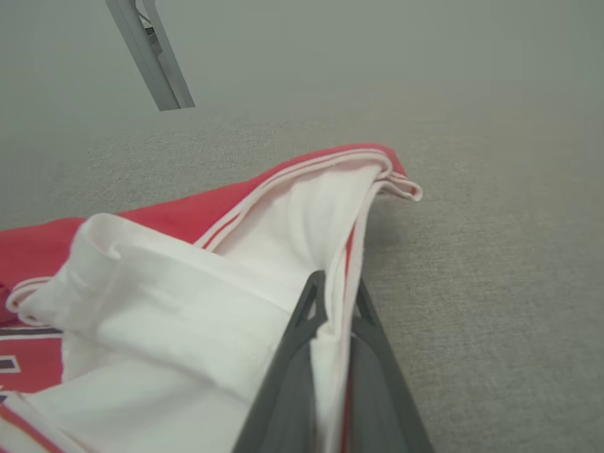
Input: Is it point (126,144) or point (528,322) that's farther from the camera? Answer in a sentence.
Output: Point (126,144) is farther.
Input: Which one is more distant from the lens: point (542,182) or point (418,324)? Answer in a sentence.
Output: The more distant is point (542,182).
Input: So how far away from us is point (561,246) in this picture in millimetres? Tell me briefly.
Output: Roughly 139mm from the viewpoint.
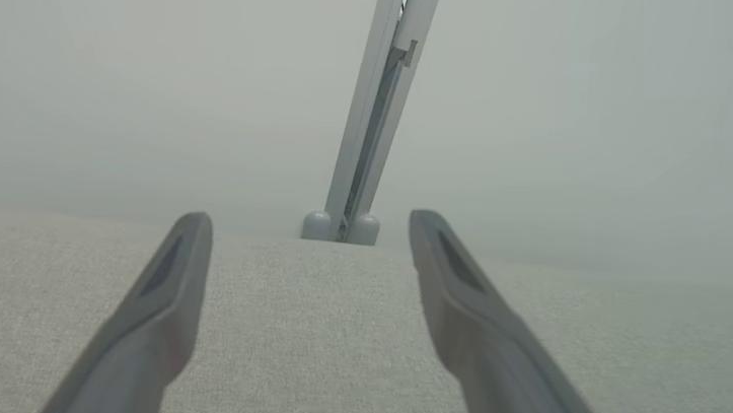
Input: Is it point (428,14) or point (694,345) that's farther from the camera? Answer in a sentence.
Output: Point (428,14) is farther.
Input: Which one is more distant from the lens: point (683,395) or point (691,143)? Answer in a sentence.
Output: The more distant is point (691,143).
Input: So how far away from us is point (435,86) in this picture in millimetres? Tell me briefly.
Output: Roughly 670mm from the viewpoint.
